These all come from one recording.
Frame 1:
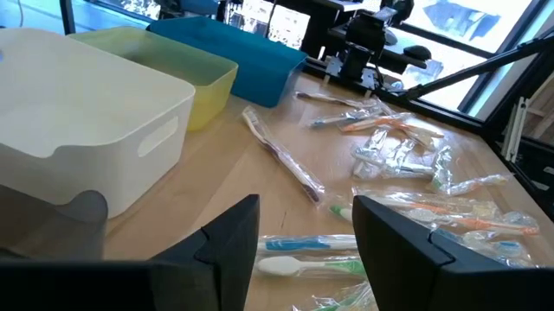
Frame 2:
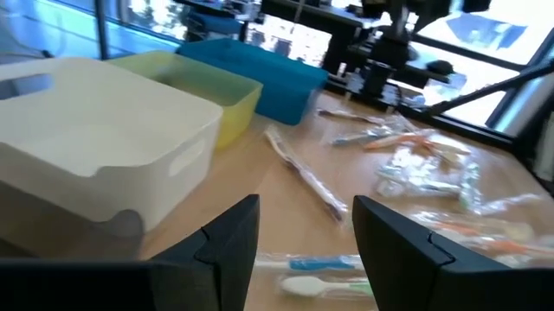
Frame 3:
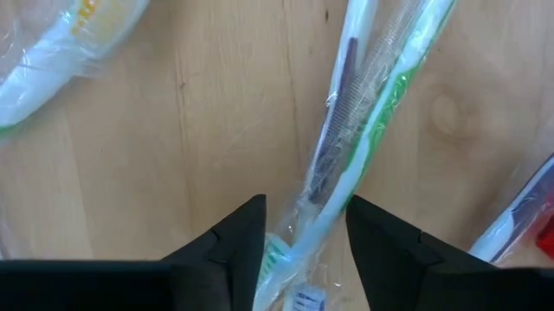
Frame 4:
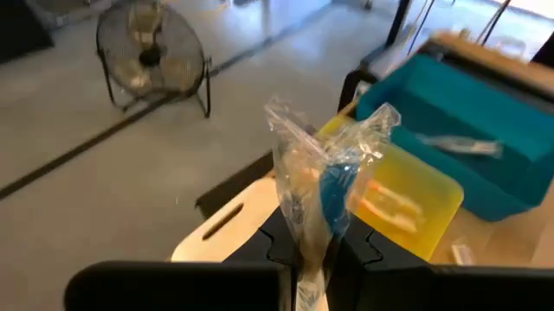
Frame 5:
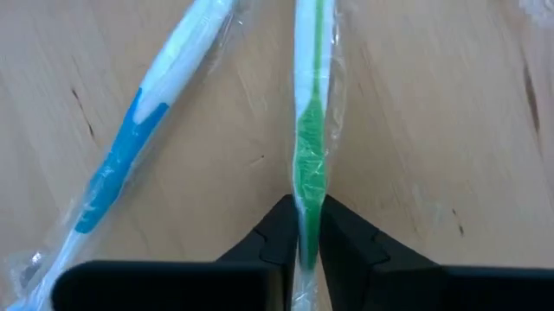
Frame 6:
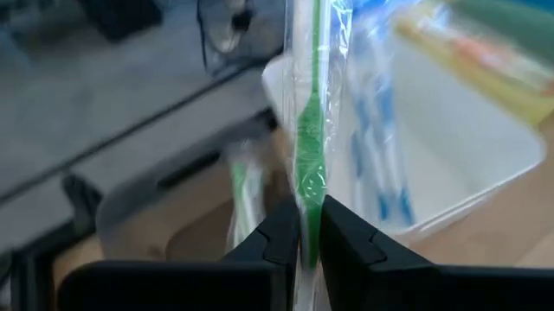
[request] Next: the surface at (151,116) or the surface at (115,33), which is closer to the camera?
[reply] The surface at (151,116).
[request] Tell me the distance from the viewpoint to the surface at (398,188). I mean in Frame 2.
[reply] Roughly 15.1 inches.
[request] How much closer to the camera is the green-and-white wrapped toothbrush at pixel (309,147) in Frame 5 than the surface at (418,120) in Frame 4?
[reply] 15.4 inches.
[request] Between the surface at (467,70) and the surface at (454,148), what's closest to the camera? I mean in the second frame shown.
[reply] The surface at (454,148).
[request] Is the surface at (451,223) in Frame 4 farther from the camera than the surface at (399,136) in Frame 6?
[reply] Yep.
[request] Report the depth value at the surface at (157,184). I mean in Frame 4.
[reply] Roughly 53.6 inches.
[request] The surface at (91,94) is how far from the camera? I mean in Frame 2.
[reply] Roughly 13.1 inches.
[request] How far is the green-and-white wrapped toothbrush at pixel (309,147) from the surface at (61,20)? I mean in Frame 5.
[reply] Roughly 3.8 inches.
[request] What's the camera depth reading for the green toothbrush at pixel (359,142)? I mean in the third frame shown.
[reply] Roughly 3.9 inches.
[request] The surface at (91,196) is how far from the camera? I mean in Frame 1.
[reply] Roughly 8.2 inches.
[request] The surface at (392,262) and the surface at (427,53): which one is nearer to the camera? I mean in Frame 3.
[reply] The surface at (392,262).
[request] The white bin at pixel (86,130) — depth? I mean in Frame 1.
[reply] Roughly 12.0 inches.
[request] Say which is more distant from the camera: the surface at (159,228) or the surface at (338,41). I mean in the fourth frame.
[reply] The surface at (338,41).
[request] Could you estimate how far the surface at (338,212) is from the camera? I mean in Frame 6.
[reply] Roughly 3.5 inches.
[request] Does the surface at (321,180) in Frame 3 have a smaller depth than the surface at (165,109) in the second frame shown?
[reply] Yep.
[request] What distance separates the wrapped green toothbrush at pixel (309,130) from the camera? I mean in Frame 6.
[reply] Roughly 3.7 inches.
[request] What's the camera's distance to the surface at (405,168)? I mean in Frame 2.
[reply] Roughly 17.9 inches.
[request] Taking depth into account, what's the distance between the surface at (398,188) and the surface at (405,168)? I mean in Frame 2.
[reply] Roughly 3.4 inches.
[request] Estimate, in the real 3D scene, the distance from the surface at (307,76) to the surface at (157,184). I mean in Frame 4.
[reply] Roughly 46.8 inches.
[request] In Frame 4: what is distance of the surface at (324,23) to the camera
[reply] Roughly 93.6 inches.
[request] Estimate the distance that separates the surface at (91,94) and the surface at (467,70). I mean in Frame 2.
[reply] Roughly 138.1 inches.
